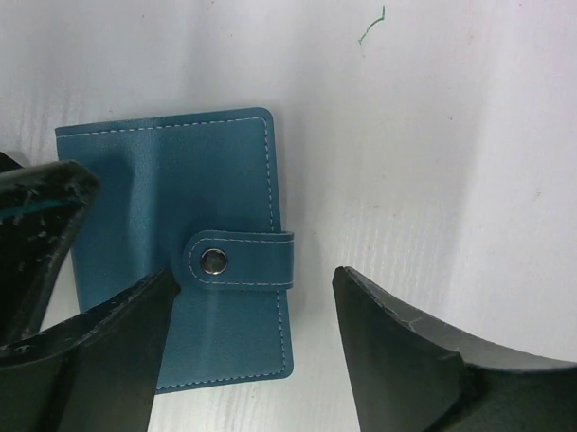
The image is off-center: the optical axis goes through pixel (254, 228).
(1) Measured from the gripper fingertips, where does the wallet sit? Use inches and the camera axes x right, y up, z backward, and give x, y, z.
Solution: [-0.9, 0.8, 0.1]
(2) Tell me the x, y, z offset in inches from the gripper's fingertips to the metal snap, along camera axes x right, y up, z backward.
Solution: [-0.5, 0.2, 0.1]
